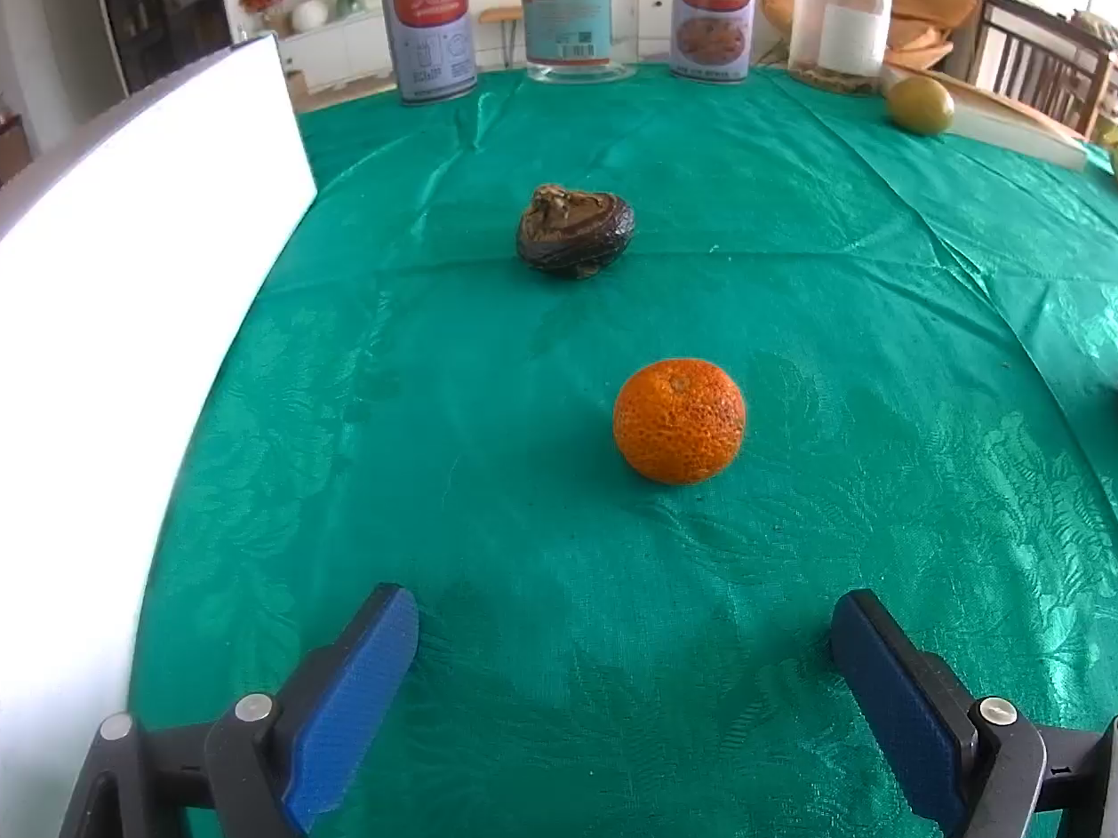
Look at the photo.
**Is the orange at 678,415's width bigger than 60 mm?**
no

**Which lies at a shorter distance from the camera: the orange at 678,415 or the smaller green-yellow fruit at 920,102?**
the orange

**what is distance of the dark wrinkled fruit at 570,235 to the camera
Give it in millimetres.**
171 mm

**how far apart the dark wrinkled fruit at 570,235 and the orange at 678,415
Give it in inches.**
3.3 in

